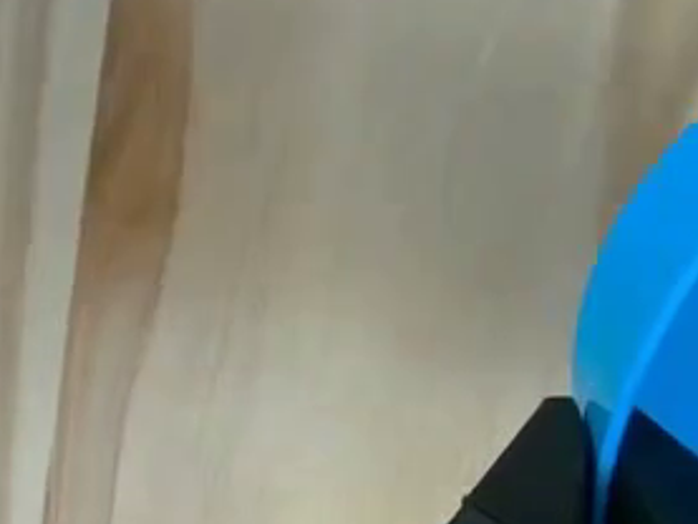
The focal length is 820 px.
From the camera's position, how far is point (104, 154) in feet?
0.55

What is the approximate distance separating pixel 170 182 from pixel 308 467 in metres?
0.07

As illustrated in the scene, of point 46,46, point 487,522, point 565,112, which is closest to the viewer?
point 487,522

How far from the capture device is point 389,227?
7.13 inches

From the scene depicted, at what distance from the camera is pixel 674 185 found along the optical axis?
10.0cm

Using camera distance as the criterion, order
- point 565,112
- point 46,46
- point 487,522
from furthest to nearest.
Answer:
point 565,112, point 46,46, point 487,522

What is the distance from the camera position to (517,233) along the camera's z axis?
7.37 inches

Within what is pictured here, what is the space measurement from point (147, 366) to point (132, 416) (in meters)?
0.01

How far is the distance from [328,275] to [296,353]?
1.8 centimetres

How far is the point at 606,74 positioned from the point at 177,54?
0.09 metres

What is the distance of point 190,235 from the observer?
17.3 cm

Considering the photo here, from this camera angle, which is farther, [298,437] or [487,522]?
[298,437]

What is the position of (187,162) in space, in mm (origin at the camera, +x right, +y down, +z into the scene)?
(-30, -19, 171)

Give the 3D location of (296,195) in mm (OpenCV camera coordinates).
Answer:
(-10, -14, 176)

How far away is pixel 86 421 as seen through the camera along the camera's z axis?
0.18 metres

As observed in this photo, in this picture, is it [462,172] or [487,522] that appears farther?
[462,172]

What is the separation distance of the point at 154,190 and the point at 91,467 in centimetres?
5.8

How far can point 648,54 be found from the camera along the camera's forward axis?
18.6 centimetres

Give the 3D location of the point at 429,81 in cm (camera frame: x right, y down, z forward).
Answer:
(1.8, -3.8, 17.7)

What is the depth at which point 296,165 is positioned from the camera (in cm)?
17.5

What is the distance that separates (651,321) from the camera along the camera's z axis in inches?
3.28
